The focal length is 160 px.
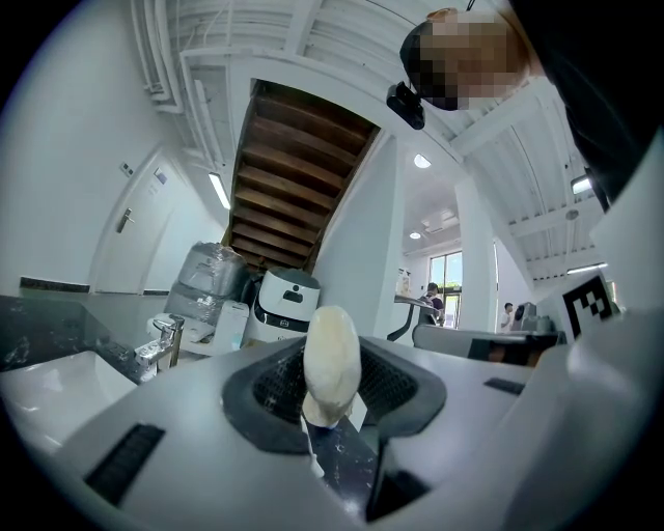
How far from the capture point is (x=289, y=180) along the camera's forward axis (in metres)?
1.613

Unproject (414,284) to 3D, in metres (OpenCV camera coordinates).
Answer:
(3.615, 0.961, 6.403)

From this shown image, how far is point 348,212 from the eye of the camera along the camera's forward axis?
178.6 cm

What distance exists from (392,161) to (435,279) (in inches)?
307.80

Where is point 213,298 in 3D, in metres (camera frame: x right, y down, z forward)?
(-0.958, 0.285, 1.070)

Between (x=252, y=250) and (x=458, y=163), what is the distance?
106.92 inches

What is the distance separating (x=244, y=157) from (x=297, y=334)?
6.021 ft

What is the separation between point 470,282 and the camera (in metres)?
1.007

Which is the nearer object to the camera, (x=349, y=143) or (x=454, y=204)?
(x=349, y=143)

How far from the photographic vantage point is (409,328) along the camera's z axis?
3.485 feet

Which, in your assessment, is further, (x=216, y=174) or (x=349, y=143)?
(x=216, y=174)

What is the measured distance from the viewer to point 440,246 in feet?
22.468

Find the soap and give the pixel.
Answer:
[332,354]

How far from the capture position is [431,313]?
1148mm

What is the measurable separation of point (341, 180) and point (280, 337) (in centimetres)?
164.5

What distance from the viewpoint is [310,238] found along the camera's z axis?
6.796ft

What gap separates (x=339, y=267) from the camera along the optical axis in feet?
4.663
